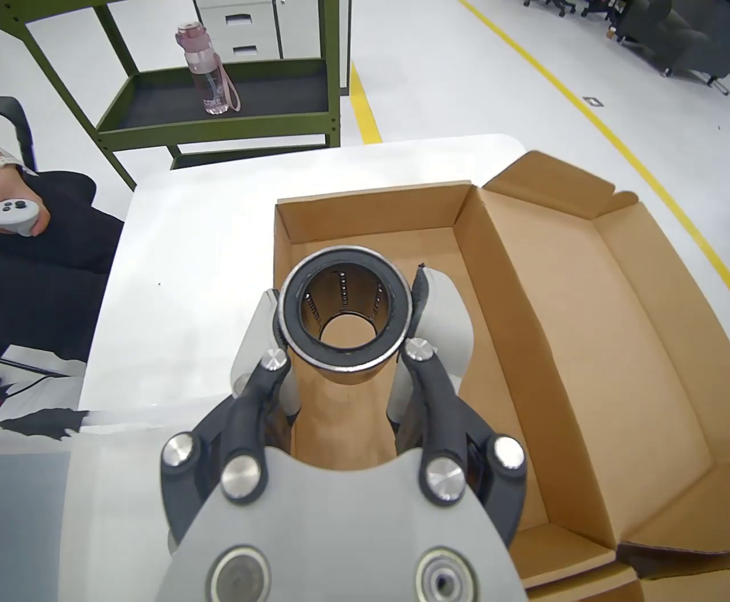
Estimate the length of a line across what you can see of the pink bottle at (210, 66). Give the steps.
Physical size ≈ 8.3 cm
Endpoints: (192, 74), (221, 63)
Apparent size = √((221 - 192)² + (74 - 63)²) = 31 px
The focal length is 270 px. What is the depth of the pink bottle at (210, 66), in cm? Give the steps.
Distance from the camera = focal length × physical size / apparent size = 270 × 8.3 / 31 = 72.3 cm
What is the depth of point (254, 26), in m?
1.26
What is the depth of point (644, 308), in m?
0.28
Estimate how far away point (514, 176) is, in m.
0.27
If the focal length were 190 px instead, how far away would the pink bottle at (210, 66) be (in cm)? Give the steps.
Distance from the camera = focal length × physical size / apparent size = 190 × 8.3 / 31 = 50.9 cm
